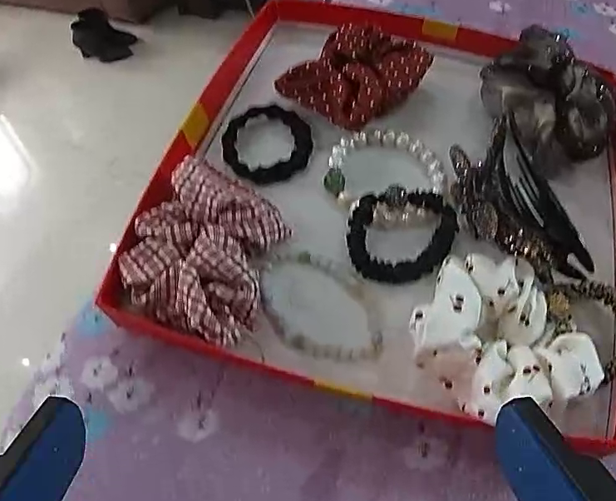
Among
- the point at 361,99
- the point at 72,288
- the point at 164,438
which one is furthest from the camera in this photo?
the point at 72,288

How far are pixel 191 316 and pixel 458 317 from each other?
0.377 feet

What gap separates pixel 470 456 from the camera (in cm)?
21.4

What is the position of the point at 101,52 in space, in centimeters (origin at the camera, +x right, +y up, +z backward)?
(-73.9, 71.7, -163.6)

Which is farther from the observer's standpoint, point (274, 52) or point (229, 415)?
point (274, 52)

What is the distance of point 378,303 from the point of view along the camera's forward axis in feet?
0.83

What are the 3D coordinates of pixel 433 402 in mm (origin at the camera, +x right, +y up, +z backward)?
(58, -70, -225)

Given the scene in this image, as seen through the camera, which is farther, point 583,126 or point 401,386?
point 583,126

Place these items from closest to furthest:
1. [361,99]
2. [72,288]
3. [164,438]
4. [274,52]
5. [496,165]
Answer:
[164,438], [496,165], [361,99], [274,52], [72,288]

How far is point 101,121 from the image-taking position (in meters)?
1.51

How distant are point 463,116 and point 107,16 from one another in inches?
74.76

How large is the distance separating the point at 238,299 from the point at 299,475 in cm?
8.5

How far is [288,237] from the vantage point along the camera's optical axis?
271 mm

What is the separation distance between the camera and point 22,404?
0.24 metres

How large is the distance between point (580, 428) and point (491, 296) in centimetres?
8.1

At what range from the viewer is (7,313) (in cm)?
117.7

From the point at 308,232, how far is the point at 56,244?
121.5 centimetres

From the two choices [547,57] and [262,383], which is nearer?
[262,383]

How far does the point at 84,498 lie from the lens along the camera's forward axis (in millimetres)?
211

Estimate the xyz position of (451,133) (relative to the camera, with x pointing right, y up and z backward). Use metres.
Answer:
(0.091, 0.073, -0.308)

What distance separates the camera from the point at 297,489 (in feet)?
0.69

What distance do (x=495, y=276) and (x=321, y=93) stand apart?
0.485 feet

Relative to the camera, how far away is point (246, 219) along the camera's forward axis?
25.1 cm
